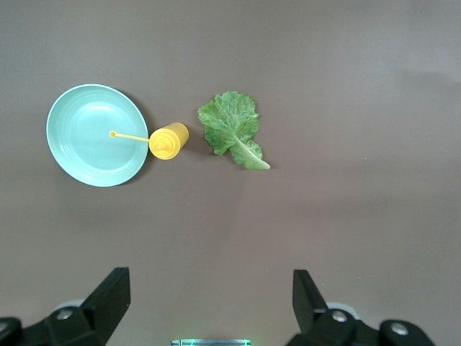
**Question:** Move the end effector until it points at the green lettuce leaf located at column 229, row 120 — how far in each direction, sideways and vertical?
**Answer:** 0.9 cm right; 11.8 cm up

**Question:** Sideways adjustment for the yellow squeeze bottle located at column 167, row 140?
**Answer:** 8.3 cm left

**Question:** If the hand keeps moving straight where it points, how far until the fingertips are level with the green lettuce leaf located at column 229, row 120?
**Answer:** Approximately 38.9 cm

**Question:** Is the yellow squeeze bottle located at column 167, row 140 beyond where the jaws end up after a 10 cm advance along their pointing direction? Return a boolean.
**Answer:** True

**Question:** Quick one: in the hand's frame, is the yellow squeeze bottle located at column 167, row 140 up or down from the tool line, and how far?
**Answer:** 7.9 cm up

